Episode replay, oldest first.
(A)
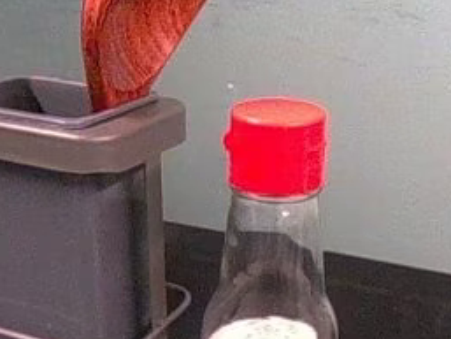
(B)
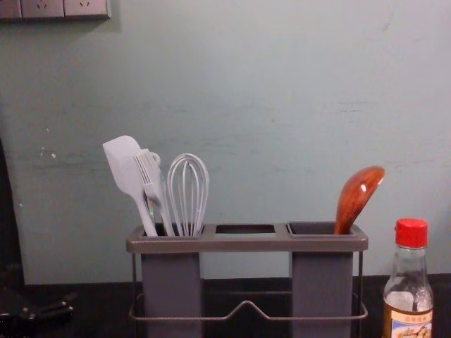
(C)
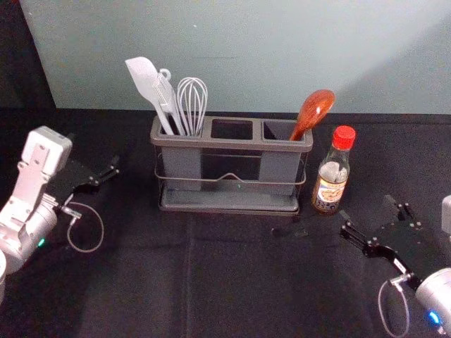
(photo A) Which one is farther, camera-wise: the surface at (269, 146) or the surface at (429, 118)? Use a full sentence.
Out of the surface at (269, 146) and the surface at (429, 118), the one further from the camera is the surface at (429, 118).
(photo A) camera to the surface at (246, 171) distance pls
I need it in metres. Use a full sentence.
The range from the camera to the surface at (246, 171) is 0.206 meters.
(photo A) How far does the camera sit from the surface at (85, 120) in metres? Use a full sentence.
From the lens, the surface at (85, 120) is about 0.227 meters away.
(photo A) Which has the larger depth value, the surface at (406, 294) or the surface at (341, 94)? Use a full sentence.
Of the surface at (406, 294) and the surface at (341, 94), the camera is farther from the surface at (341, 94).
